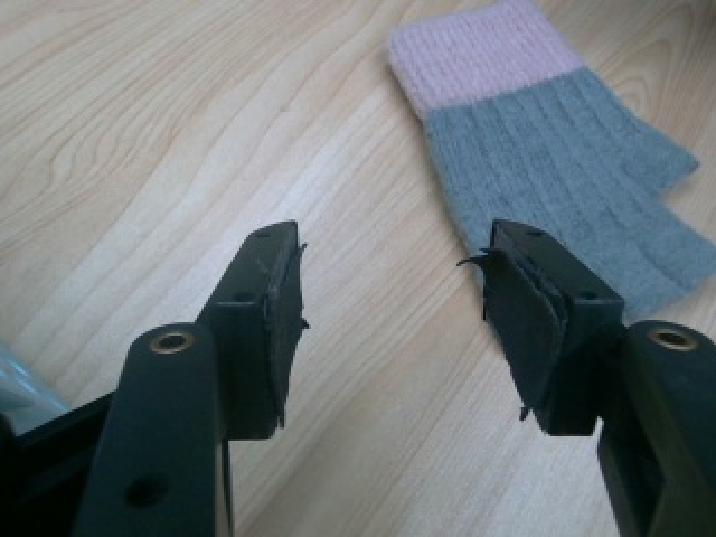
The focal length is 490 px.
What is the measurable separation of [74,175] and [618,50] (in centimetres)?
26.0

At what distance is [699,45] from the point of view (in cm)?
25.1

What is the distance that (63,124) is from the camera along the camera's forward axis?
19.8 centimetres

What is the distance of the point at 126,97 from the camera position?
0.21 metres

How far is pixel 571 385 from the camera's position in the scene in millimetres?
80

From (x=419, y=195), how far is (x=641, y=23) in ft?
0.57

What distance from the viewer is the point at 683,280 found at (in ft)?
0.56

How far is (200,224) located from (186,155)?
34 mm

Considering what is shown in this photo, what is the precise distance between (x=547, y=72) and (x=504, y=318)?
0.15 meters

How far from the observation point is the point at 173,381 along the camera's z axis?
0.07 metres

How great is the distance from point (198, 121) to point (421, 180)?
9.6cm

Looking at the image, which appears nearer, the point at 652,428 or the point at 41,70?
the point at 652,428

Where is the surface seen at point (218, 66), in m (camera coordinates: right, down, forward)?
(-0.063, -0.092, 0.220)

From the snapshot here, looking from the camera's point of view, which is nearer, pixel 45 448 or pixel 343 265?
pixel 45 448

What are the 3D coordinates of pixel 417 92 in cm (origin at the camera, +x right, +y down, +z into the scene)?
(2.5, -7.3, 20.2)

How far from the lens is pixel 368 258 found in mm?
179

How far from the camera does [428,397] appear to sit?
0.513 ft

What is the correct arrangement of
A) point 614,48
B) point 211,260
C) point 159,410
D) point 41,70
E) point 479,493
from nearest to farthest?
point 159,410, point 479,493, point 211,260, point 41,70, point 614,48

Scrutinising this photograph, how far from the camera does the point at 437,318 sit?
0.555ft

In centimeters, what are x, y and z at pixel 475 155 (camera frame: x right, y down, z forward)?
(4.6, -4.4, 19.0)

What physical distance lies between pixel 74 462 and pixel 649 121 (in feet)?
0.83

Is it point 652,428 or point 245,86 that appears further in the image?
point 245,86

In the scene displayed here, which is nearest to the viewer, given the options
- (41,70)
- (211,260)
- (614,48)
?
(211,260)
